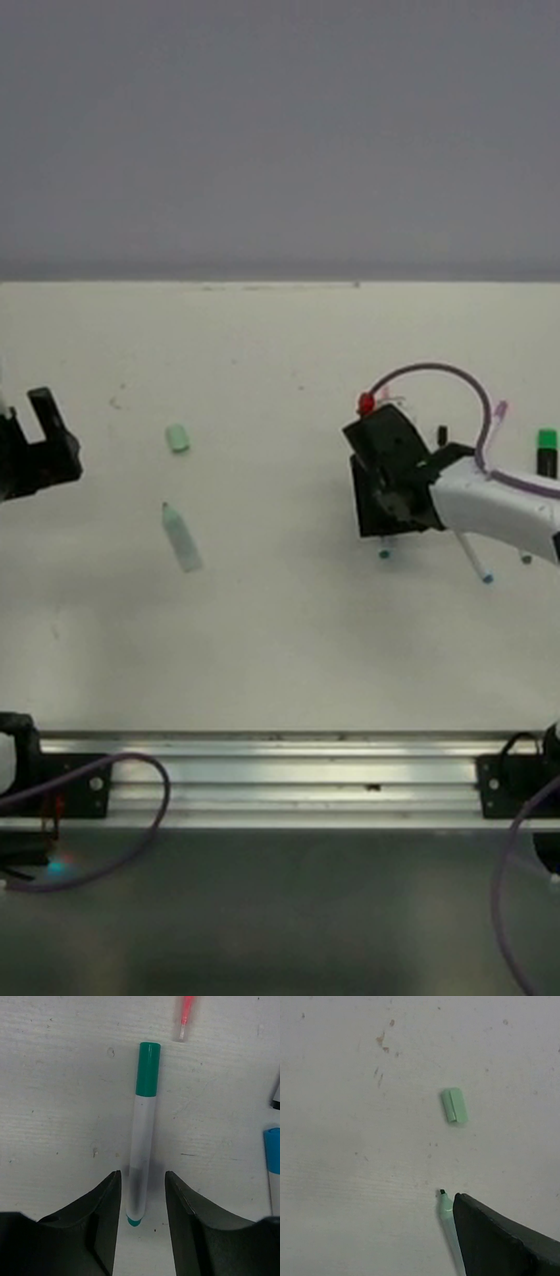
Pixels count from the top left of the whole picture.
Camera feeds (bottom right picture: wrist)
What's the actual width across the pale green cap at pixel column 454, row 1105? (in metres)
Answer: That'd be about 0.025 metres.
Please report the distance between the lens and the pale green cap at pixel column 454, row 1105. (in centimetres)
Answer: The camera is 36.1 centimetres from the pale green cap at pixel column 454, row 1105.
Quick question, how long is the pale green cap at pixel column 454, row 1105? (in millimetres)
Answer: My estimate is 45 millimetres.
